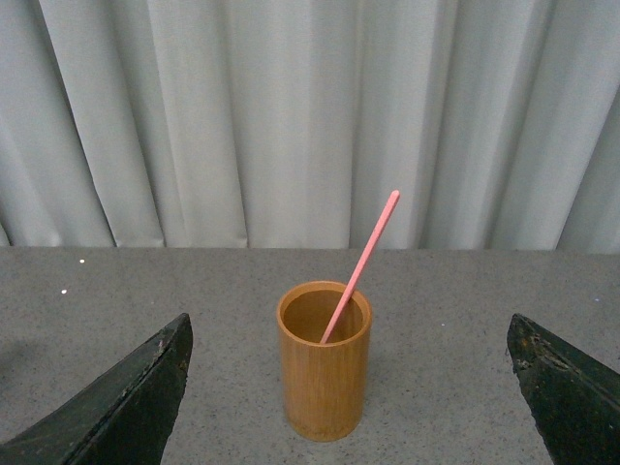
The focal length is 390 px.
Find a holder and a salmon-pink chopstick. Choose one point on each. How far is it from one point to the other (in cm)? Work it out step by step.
Holder: pixel (325, 374), depth ≈ 30.8 cm
Salmon-pink chopstick: pixel (361, 263), depth ≈ 33.6 cm
Gap in the image plane ≈ 9.2 cm
Depth gap = 33.6 − 30.8 = 2.8 cm
Distance = √(gap in the image plane² + depth gap²) = √(9.2² + 2.8²) = 9.6 cm
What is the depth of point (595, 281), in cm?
56.2
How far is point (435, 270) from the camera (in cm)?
58.6
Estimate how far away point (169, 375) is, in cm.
8.5
